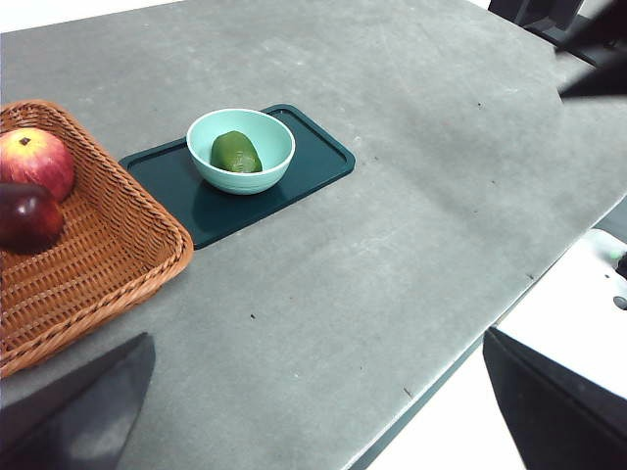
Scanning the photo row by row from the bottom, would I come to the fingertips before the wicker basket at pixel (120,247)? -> yes
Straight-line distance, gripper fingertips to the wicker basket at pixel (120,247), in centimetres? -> about 38.1 cm
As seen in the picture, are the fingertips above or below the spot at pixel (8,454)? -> above
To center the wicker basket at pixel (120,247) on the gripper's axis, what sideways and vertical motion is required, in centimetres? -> left: 20.1 cm, then down: 9.6 cm
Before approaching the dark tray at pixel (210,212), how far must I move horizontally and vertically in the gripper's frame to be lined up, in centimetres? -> left: 12.6 cm, then down: 8.1 cm
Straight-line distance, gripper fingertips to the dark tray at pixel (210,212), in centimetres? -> about 40.5 cm
